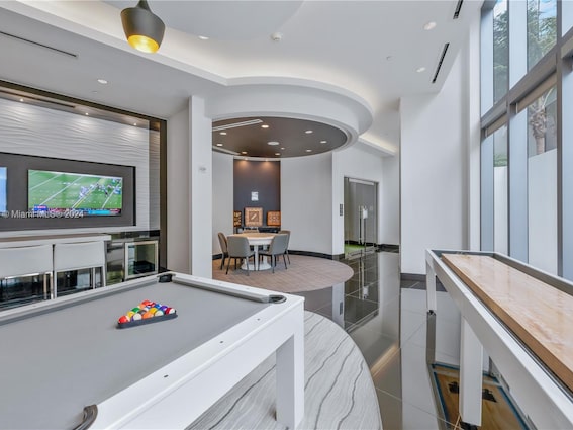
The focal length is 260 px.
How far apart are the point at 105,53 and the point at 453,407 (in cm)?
509

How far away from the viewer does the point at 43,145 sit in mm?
4447

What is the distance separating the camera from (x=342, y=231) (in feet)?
25.9

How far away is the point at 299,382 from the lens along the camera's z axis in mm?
1649

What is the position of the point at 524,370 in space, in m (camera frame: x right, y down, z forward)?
(0.88, 0.57, 0.96)

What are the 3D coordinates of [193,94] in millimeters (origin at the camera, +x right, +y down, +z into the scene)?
(-1609, -2070, 4399)

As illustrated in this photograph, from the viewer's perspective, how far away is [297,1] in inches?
94.7

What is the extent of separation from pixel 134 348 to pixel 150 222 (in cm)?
504

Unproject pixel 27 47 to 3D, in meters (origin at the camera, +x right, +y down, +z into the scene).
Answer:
(-3.12, -2.02, 3.05)

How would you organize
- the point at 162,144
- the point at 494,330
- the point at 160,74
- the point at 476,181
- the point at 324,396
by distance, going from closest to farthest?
the point at 494,330
the point at 324,396
the point at 160,74
the point at 476,181
the point at 162,144

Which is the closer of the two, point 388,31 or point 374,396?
point 374,396

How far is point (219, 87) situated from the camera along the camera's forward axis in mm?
4160

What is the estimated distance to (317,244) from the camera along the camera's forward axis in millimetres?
7941

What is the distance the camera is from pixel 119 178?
534cm

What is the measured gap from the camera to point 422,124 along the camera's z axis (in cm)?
519

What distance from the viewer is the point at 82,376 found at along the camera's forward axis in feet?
3.13

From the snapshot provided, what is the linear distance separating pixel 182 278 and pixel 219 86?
3268 millimetres

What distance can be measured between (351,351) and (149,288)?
2.01m

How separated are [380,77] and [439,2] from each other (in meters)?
1.68

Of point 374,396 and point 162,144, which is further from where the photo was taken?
point 162,144

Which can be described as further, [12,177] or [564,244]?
[12,177]

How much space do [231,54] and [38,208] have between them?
168 inches

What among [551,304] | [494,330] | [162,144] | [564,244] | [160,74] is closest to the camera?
[494,330]
